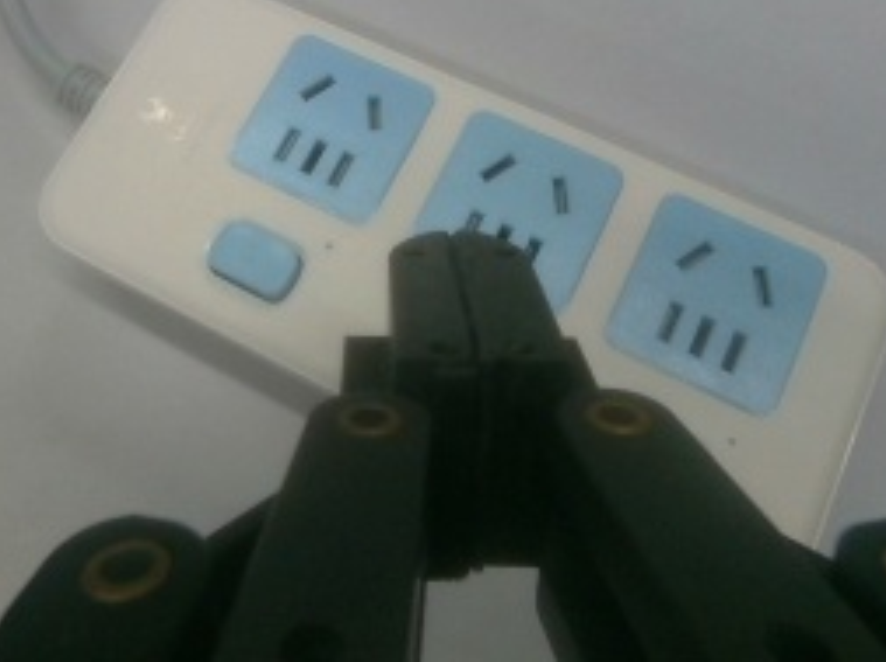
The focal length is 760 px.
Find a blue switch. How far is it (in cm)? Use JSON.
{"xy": [257, 257], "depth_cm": 15.1}
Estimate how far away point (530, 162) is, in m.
0.154
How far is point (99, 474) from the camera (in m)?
0.172
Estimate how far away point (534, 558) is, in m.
0.080
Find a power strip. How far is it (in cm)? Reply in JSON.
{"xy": [169, 138], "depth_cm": 16.1}
